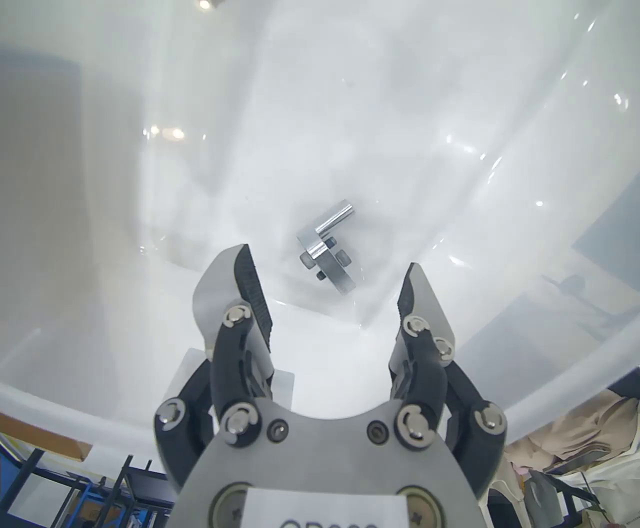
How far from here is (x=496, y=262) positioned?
15.3cm

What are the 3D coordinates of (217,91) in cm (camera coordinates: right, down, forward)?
(-4.4, -7.8, 10.3)

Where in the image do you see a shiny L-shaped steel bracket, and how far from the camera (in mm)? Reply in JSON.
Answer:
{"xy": [323, 248], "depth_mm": 136}

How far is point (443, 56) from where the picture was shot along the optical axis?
0.097m

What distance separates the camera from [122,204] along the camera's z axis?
0.131m

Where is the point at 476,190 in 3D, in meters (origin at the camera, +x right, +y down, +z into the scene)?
(0.089, -0.041, 0.129)

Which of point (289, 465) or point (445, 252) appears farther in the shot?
point (445, 252)

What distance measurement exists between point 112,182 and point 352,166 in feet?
0.423

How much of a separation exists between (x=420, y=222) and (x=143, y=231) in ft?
0.542

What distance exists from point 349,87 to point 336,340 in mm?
169

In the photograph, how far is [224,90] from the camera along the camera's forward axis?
0.340 ft

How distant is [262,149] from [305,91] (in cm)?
3.2

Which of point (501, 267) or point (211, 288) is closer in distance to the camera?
point (211, 288)

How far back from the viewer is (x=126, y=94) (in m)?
0.102

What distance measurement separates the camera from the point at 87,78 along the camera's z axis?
98mm

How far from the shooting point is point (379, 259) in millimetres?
154

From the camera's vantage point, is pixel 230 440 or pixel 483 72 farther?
pixel 483 72

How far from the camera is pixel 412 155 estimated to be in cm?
12.0
